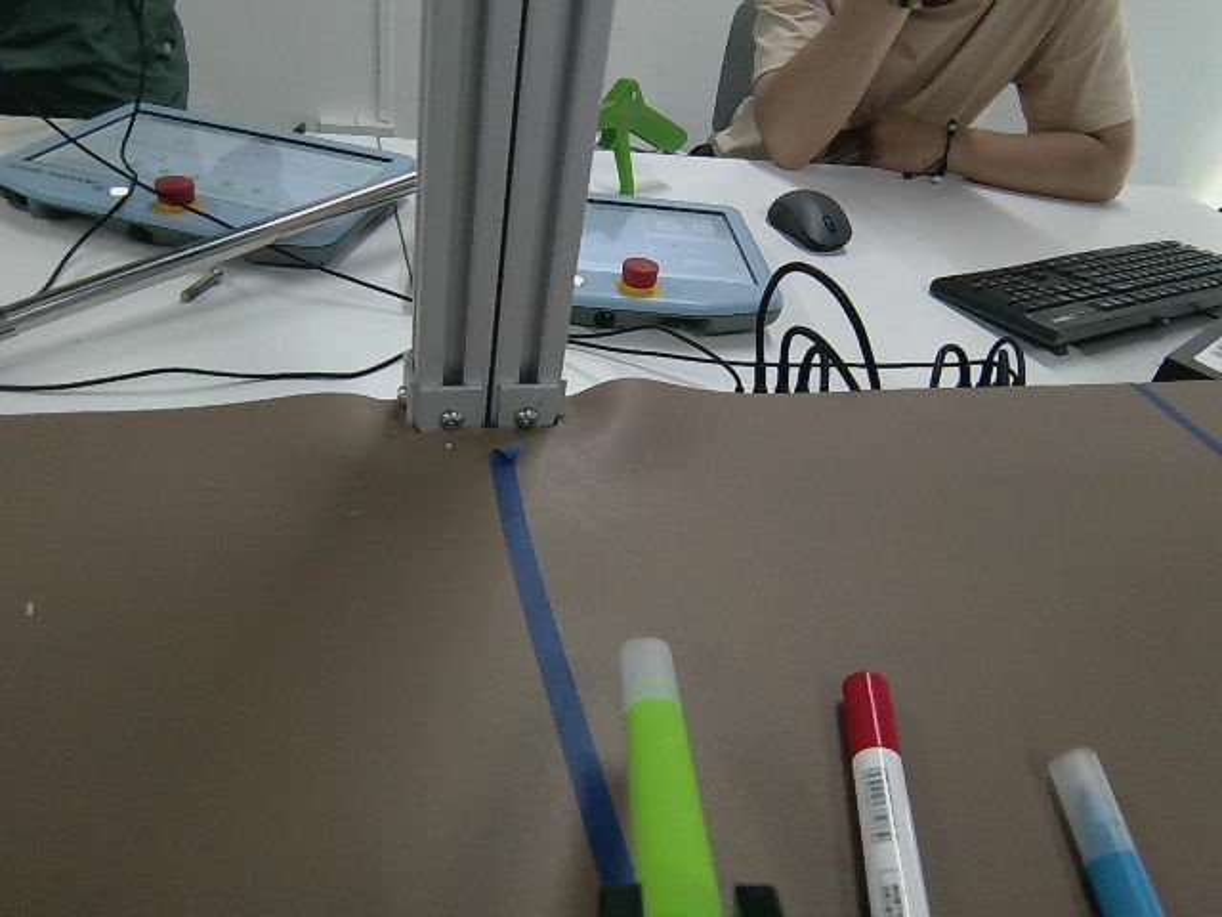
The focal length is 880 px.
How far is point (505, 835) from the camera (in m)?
0.244
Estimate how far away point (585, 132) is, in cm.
32.0
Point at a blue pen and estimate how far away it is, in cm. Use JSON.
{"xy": [1117, 877], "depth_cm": 25.0}
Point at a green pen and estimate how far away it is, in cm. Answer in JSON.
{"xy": [673, 851], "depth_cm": 17.8}
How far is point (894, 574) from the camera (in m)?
0.360
